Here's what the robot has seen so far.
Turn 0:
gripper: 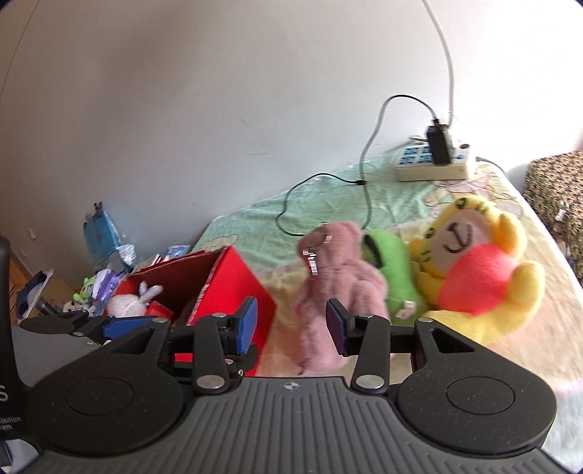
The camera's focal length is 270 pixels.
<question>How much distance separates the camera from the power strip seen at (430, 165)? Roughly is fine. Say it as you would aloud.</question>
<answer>forty-five centimetres</answer>
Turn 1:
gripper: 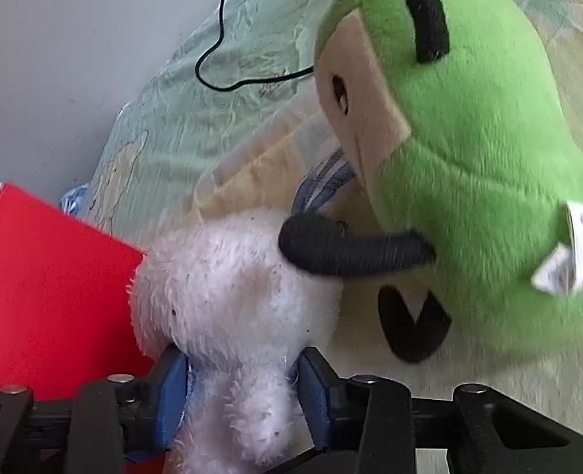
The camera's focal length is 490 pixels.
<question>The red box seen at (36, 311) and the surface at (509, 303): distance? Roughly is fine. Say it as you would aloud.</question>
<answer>twenty-one centimetres</answer>
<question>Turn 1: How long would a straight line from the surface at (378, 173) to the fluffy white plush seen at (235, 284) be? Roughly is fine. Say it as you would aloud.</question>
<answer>five centimetres</answer>
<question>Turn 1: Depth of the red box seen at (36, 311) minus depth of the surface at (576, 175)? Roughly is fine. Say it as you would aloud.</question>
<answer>twelve centimetres</answer>
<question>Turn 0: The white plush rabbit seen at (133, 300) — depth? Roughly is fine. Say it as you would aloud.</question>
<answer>forty centimetres</answer>
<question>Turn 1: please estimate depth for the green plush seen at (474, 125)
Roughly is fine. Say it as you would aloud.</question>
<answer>ten centimetres</answer>
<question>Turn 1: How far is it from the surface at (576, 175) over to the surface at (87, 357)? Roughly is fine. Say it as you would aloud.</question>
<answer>twenty-two centimetres</answer>
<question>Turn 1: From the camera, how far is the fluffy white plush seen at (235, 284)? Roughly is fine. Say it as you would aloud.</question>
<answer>thirteen centimetres</answer>
